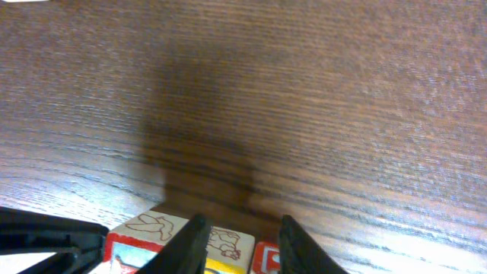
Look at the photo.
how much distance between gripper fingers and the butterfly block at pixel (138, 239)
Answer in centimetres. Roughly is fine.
4 centimetres

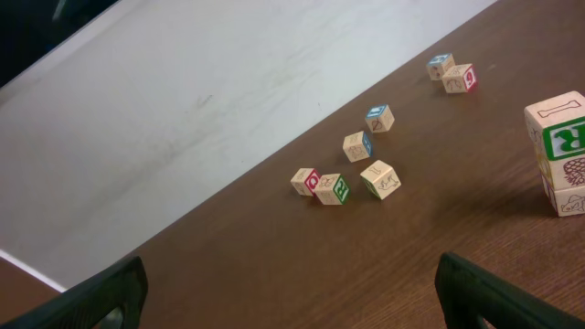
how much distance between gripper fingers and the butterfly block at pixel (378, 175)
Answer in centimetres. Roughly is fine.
27 centimetres

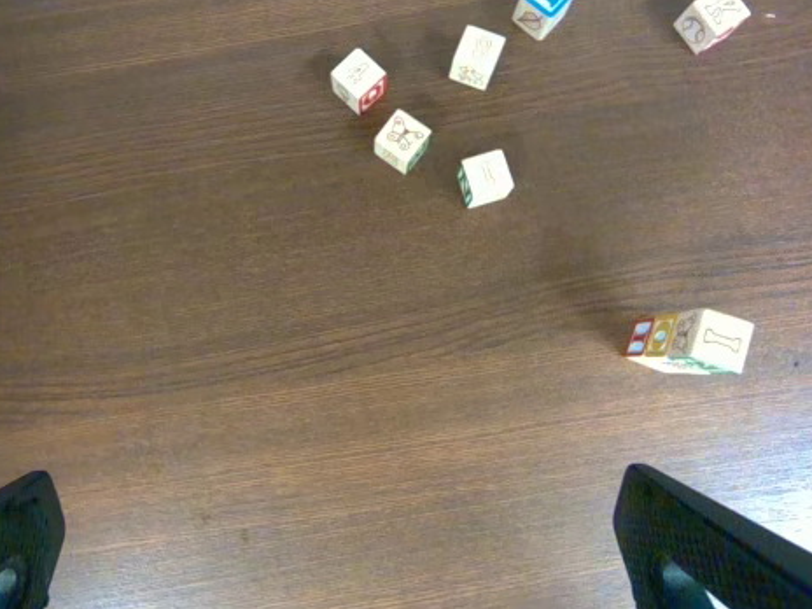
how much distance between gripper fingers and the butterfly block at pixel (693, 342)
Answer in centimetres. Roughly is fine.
31 centimetres

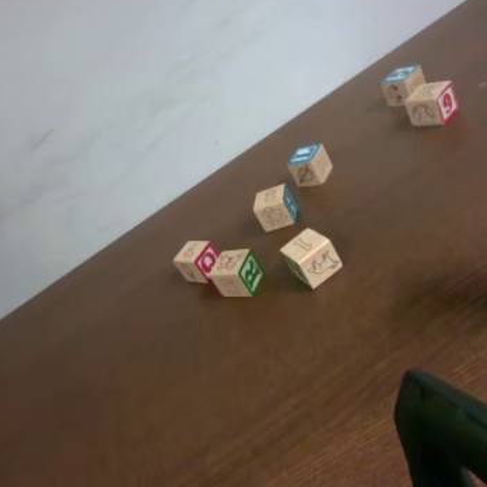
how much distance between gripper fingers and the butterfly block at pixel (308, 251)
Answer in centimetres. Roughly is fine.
27 centimetres

